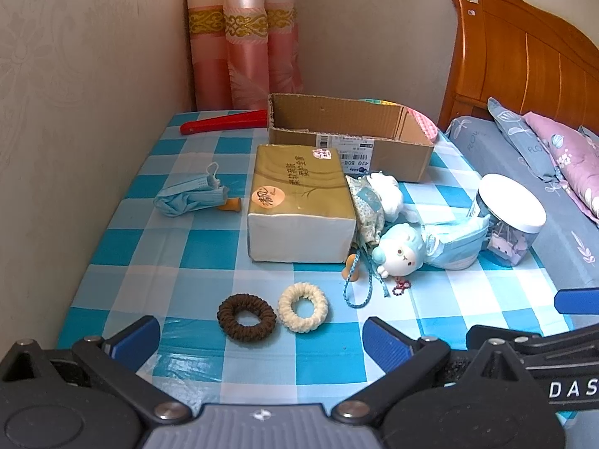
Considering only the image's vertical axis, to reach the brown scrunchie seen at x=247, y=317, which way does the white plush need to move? down
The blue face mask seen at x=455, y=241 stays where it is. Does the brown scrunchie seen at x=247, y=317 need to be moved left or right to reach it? right
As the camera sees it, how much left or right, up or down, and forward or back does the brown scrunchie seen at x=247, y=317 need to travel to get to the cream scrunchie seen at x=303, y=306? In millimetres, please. 49 mm to the right / 7 mm up / 7 mm forward
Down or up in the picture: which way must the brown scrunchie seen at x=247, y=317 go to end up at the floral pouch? up
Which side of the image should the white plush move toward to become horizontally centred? left
